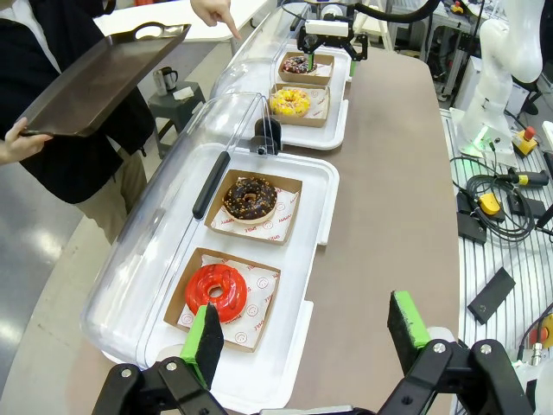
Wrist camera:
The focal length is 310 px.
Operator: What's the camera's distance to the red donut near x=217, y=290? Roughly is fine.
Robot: 45 cm.
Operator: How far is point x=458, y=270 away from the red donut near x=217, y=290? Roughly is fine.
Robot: 41 cm.
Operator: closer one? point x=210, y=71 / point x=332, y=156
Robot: Point x=332, y=156.
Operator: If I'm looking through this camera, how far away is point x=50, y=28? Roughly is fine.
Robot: 45 cm.
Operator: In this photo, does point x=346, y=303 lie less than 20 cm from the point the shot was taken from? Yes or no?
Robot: No.
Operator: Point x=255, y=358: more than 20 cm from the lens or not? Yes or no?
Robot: Yes.
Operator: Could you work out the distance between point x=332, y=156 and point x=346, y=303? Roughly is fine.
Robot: 31 cm.
